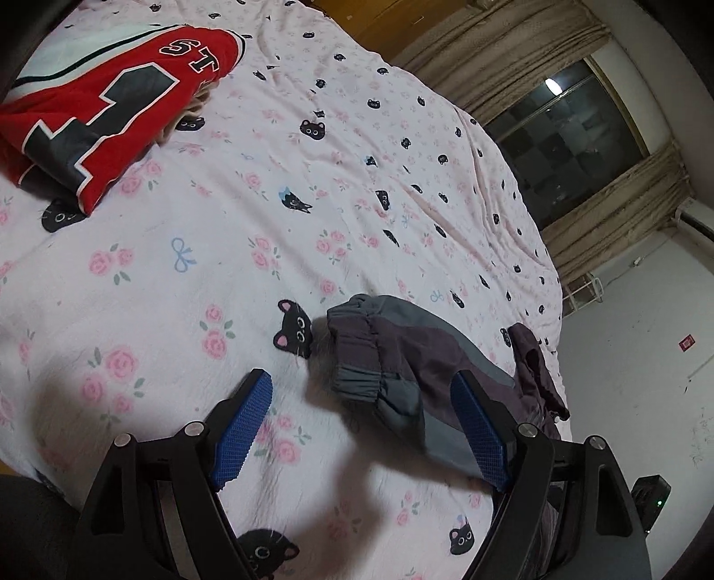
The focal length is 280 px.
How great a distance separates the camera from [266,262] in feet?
0.47

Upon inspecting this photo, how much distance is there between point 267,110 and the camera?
0.786 ft

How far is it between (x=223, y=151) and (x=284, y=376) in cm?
16.5

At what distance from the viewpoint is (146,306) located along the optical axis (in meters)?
0.09

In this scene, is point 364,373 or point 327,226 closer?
point 364,373

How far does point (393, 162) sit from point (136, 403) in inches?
21.94

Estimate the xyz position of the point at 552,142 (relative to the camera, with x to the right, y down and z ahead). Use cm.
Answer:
(147.1, -120.7, 141.0)

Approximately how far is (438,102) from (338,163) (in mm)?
590

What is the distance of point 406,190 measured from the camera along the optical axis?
42.1cm

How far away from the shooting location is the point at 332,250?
19.1 centimetres

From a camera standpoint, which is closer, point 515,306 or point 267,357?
point 267,357

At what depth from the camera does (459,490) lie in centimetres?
14.8

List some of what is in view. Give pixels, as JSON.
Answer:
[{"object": "curtained window", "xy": [576, 134]}, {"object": "folded red jersey", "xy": [103, 112]}]

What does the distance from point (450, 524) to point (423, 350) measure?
121 mm

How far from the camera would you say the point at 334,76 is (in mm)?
495

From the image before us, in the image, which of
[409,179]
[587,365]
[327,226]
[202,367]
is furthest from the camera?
[587,365]

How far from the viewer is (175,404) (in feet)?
0.26

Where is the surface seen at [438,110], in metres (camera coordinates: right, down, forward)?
(0.231, -0.551, 0.622)
